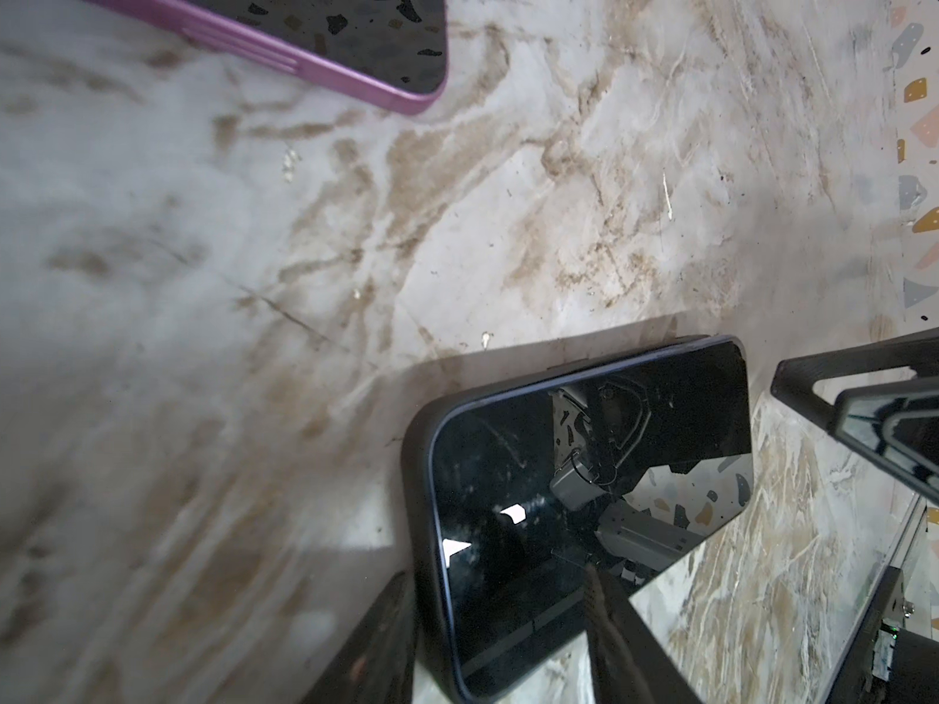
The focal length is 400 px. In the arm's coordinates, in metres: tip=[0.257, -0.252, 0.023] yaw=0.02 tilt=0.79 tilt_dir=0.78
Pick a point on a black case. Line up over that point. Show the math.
Black case: at (416, 487)
Going straight down, the gripper lands at: (487, 592)
Offset right in the image ~ -0.016 m
Offset up in the image ~ 0.025 m
Image right, in the arm's axes = (cos(yaw), sin(yaw)) = (cos(0.02), sin(0.02)) = (1.000, 0.020)
Image up, in the arm's axes = (-sin(yaw), cos(yaw)) = (-0.020, 1.000)
Move = offset right * image right + offset up * image up = -0.016 * (1.000, 0.020) + 0.025 * (-0.020, 1.000) = (-0.017, 0.025) m
Goal = tip + move = (0.257, -0.252) + (-0.017, 0.025) = (0.240, -0.227) m
Length of the move = sqrt((-0.017)**2 + 0.025**2) = 0.030 m
Lined up before the move (within 0.02 m)? 0.030 >= 0.02, so no
